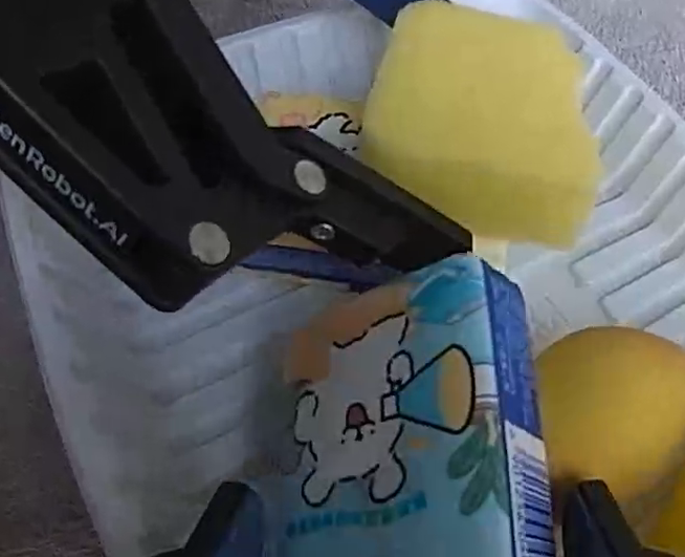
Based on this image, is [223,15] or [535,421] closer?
[535,421]

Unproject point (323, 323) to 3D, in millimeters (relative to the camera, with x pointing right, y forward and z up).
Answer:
(-4, 139, -10)

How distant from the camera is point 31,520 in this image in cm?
14.0

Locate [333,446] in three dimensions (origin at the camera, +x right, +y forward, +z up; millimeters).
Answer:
(-2, 120, -32)

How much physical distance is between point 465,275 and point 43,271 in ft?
0.334

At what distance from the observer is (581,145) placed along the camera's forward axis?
14.4 centimetres

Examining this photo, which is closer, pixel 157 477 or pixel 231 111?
pixel 231 111

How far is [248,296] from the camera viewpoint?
0.176 m

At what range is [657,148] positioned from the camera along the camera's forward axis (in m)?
0.187

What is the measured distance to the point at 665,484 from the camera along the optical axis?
0.120 m

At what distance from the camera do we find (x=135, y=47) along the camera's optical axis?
0.356ft

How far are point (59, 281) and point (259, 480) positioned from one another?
0.071m

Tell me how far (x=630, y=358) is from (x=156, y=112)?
105 millimetres

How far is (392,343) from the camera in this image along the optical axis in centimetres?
12.3

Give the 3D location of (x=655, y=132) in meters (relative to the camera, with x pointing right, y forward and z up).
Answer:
(0.100, 0.188, 0.049)

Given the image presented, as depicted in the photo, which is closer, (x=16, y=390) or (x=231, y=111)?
(x=231, y=111)

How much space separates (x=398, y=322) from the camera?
0.407 ft

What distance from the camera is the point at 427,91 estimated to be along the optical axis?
152 millimetres

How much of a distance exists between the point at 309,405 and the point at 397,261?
0.037 meters

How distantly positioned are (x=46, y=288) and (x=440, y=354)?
0.315 ft

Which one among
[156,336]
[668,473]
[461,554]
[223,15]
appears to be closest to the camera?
[461,554]

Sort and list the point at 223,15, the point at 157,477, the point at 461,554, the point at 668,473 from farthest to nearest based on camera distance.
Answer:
the point at 223,15
the point at 157,477
the point at 668,473
the point at 461,554
